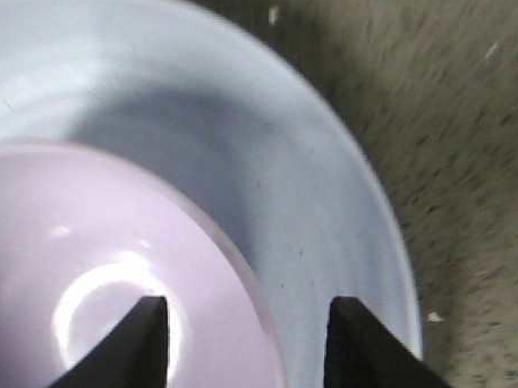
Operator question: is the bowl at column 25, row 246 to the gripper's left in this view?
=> Yes.
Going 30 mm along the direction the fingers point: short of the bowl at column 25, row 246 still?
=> Yes.
